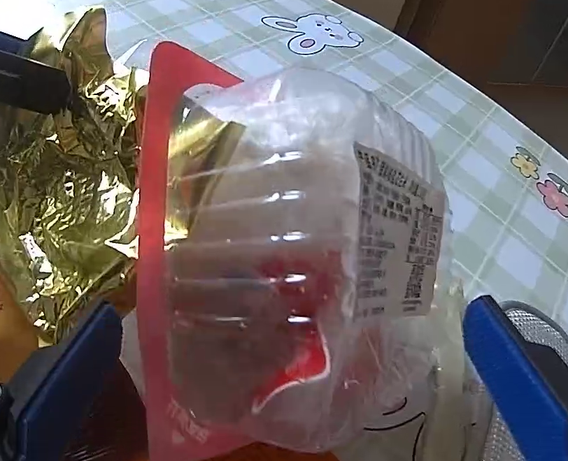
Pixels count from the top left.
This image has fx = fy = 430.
<question>Need depth of the point at (354, 70) from the camera. (in centimeters)</question>
<answer>I'd estimate 36.7 centimeters.</answer>
<question>which is nearer, the point at (427, 22) or the point at (529, 187)</question>
<answer>That would be the point at (529, 187).</answer>
<question>Measure how far the point at (354, 70) and the point at (529, 187) are from each other. (in centimeters)</question>
<answer>Around 18.8 centimeters.</answer>
<question>Let me know the depth of the point at (135, 121). (in centimeters)</question>
<answer>Close to 13.7 centimeters.</answer>
<question>Tell me the distance from the viewpoint to the point at (348, 278). (in centimeters)</question>
<answer>That's 10.2 centimeters.</answer>
<question>How much distance separates the camera from the point at (475, 52) in centimeters?</question>
<answer>Around 93.8 centimeters.</answer>
<question>How far is the point at (427, 22) from the point at (135, 121) in centimeters?</question>
<answer>I get 90.6 centimeters.</answer>
<question>What depth would a depth sensor at the camera report for the point at (360, 174) in centimeters?</question>
<answer>Maybe 10.1 centimeters.</answer>
